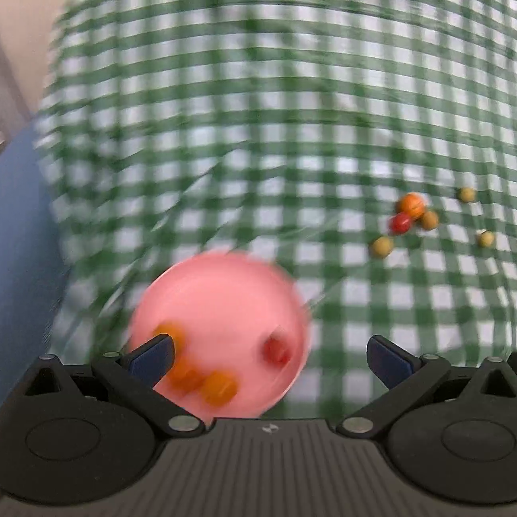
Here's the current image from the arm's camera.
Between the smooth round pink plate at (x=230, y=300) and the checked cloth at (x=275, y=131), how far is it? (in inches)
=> approx. 11.9 inches
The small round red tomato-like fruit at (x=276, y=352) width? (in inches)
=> approx. 1.3 inches
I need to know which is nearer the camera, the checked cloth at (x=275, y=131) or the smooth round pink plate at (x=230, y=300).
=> the smooth round pink plate
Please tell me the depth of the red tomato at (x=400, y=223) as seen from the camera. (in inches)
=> approx. 15.4 inches
